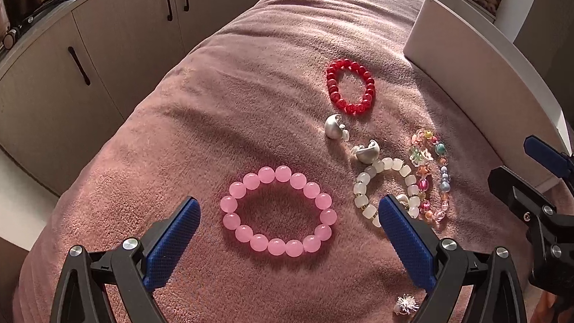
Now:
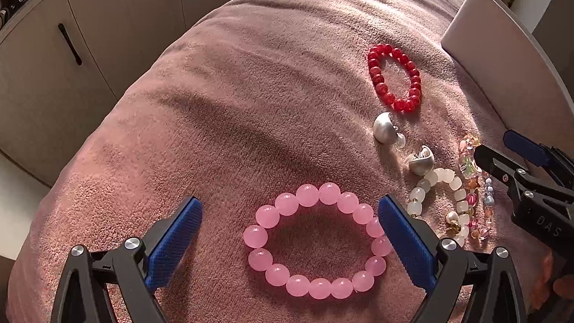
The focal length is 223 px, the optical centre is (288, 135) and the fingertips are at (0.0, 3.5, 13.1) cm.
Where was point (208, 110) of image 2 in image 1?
[199, 118]
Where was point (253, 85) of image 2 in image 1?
[231, 99]
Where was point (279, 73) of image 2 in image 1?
[251, 89]
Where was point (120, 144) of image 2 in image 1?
[134, 145]
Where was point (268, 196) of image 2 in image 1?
[239, 176]
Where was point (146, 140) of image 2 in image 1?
[153, 141]
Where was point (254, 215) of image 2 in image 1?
[228, 189]
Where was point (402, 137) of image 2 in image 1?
[346, 133]
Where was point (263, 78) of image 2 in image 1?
[238, 94]
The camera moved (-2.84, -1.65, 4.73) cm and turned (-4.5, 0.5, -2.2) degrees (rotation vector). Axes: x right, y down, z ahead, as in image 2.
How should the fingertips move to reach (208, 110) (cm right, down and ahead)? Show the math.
Match in image 1: (199, 118)
Lens distortion: small
Corrected for the turn = (199, 118) rotated by (4.5, -0.5, 2.2) degrees = (197, 97)
Parallax in y = 97 − 110 = -13 px
Pixels from centre = 97 − 135 = -38 px
Depth = (focal length × move down − pixels from centre × move ahead) / parallax = (223 × (-1.65) − (-38) × 4.73) / (-13) = (-367.95 − (-179.74)) / (-13) = -188.21 / (-13) = 14.5 cm
Right of the camera ≈ -5.4 cm
Down from the camera ≈ -1.8 cm
Offset = (right, down, depth) − fingertips = (-5.4, -1.8, 14.5) − (0.0, 3.5, 13.1) = (-5.4, -5.3, 1.4) cm
Between the fingers? no
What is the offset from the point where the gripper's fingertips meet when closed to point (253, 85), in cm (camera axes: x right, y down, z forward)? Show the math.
Match in image 1: (231, 99)
Lens distortion: too large to triangulate
Depth by eye ≈ 15.0 cm
Right of the camera = (x − centre x) × depth / focal length = (253 − 288) × 15.0 / 223 = -2.4 cm
Down from the camera = (y − centre y) × depth / focal length = (85 − 135) × 15.0 / 223 = -3.4 cm
Offset = (right, down, depth) − fingertips = (-2.4, -3.4, 15.0) − (0.0, 3.5, 13.1) = (-2.4, -6.9, 1.9) cm
Between the fingers? no
